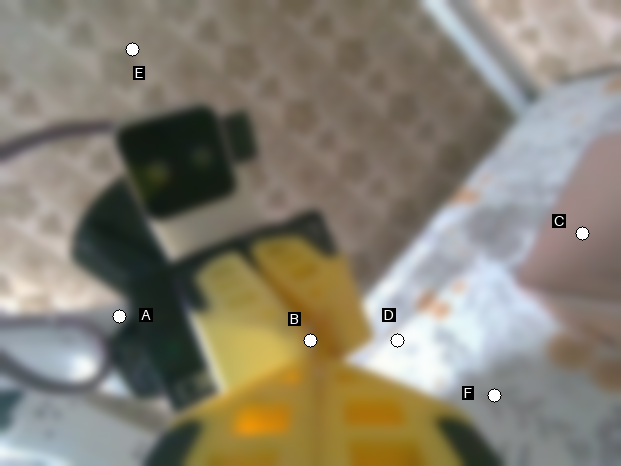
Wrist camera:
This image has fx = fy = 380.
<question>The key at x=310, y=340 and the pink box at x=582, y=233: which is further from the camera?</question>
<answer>the pink box</answer>
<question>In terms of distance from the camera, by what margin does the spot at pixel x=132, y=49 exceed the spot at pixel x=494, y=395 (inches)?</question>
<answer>approximately 9.8 inches</answer>
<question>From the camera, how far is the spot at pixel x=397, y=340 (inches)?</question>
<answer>approximately 21.2 inches</answer>
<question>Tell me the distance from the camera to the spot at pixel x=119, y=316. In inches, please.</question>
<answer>approximately 11.9 inches</answer>
